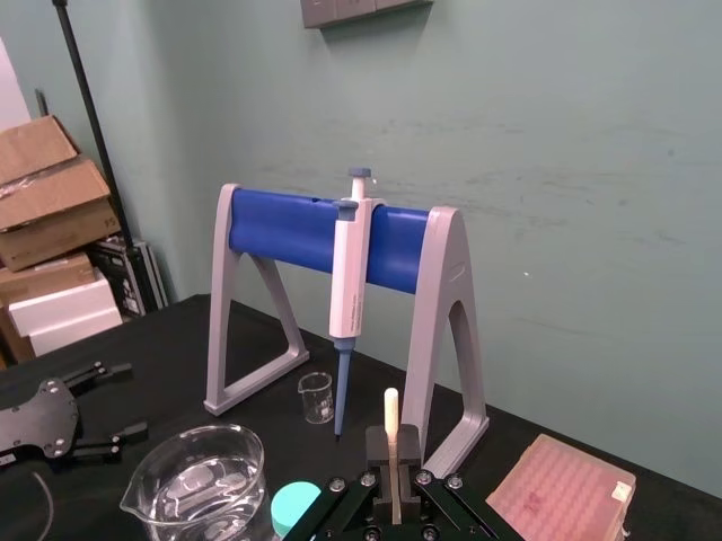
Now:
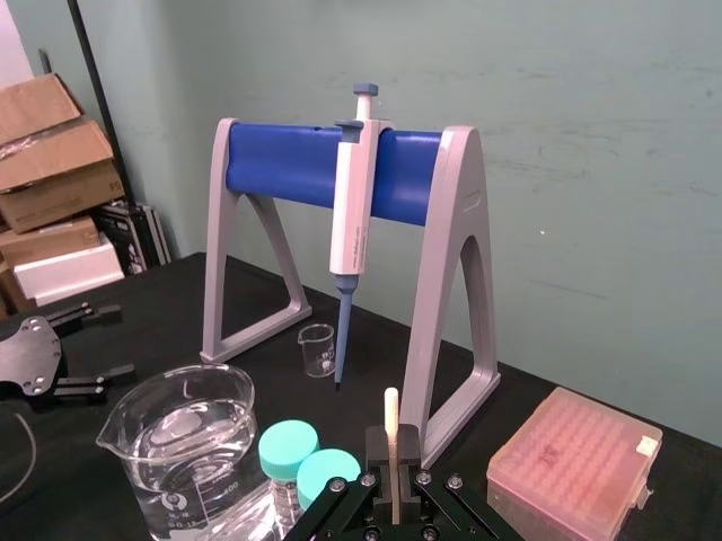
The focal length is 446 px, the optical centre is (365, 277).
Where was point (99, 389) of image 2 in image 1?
[115, 448]
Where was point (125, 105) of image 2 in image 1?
[121, 144]
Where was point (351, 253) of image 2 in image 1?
[349, 318]
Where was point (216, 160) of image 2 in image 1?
[219, 223]
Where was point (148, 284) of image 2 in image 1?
[151, 333]
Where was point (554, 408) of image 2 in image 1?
[538, 455]
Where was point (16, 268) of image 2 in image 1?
[10, 306]
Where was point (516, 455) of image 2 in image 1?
[503, 503]
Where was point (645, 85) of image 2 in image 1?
[614, 143]
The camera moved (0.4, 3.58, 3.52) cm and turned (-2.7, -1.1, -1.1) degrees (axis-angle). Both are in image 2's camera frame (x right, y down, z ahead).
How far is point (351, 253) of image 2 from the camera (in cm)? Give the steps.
Same point in image 1: (349, 318)
Lens distortion: small
With the camera's turn undone = (349, 318) rotated by (2.7, 1.1, 1.1) degrees = (357, 297)
Disparity in y = 297 - 253 = 44 px
Pixels from centre = 297 - 277 = 20 px
Depth = (focal length × move down - pixels from centre × move ahead) / disparity = (446 × 3.58 - 20 × 3.52) / 44 = (1596.68 - 70.4) / 44 = 1526.28 / 44 = 34.7 cm
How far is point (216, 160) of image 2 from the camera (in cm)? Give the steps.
Same point in image 1: (219, 223)
Lens distortion: small
With the camera's turn undone = (219, 223) rotated by (2.7, 1.1, 1.1) degrees = (229, 199)
Disparity in y = 199 - 160 = 39 px
Pixels from centre = 199 - 277 = -78 px
Depth = (focal length × move down - pixels from centre × move ahead) / disparity = (446 × 3.58 - (-78) × 3.52) / 39 = (1596.68 - (-274.56)) / 39 = 1871.24 / 39 = 48.0 cm
